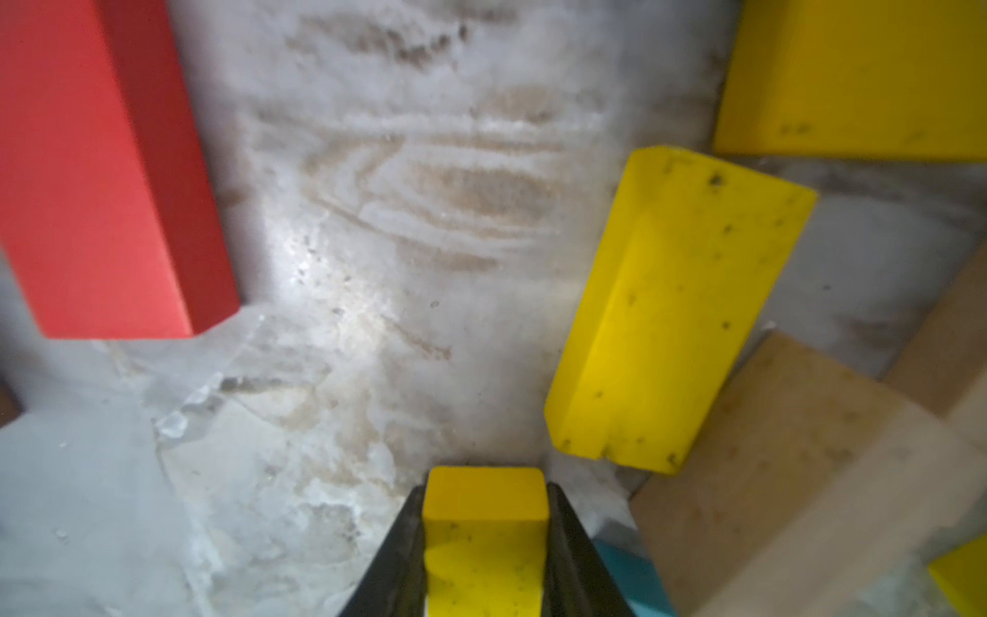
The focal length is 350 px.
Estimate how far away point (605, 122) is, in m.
0.068
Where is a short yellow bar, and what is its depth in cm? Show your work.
Pixel: (704, 225)
Edge pixels: (624, 464), (727, 163)
Apparent size = sqrt((727 - 624)**2 + (464 - 163)**2) = 318 px
Physical size ~ 5.9 cm
Depth = focal length * physical size / apparent size = 350 * 5.9 / 318 = 6.5 cm
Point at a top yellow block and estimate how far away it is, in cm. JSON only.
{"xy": [855, 80], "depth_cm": 5.4}
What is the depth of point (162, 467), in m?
0.093
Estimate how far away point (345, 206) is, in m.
0.072
